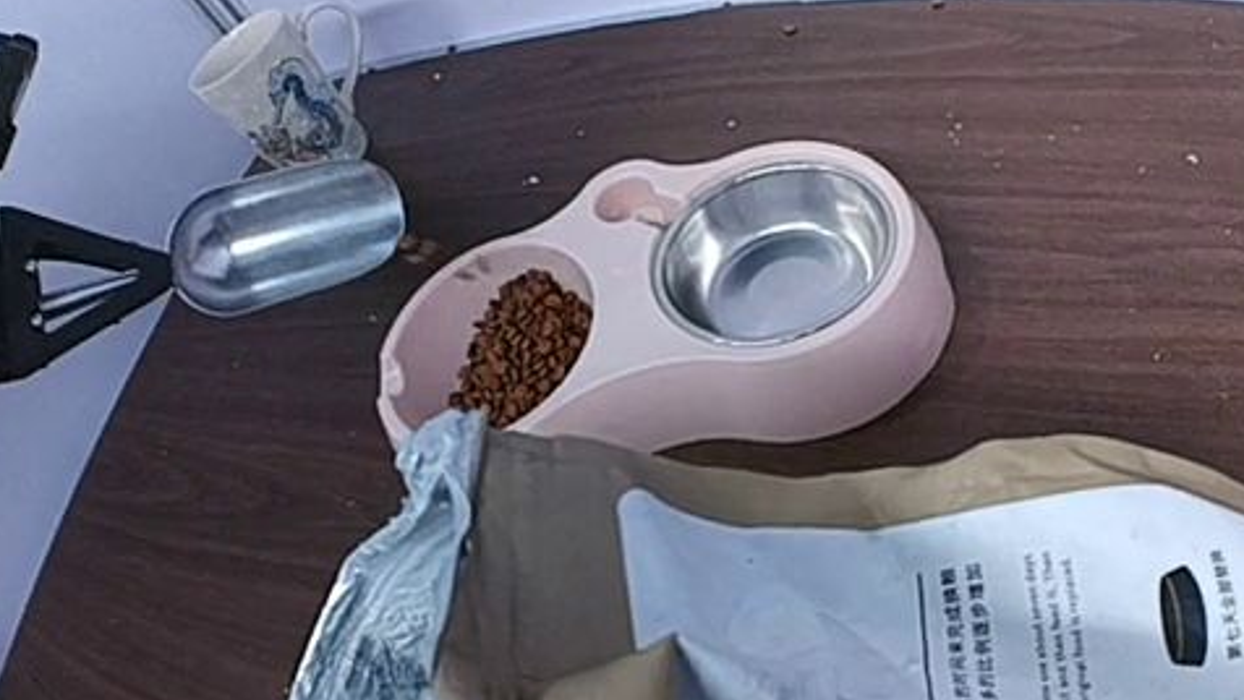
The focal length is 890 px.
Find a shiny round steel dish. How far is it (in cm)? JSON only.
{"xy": [785, 244], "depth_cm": 44.9}
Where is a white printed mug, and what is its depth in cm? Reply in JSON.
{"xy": [262, 79], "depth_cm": 56.8}
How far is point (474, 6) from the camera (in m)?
0.691
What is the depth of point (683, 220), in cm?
44.1
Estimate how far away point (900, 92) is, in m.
0.497
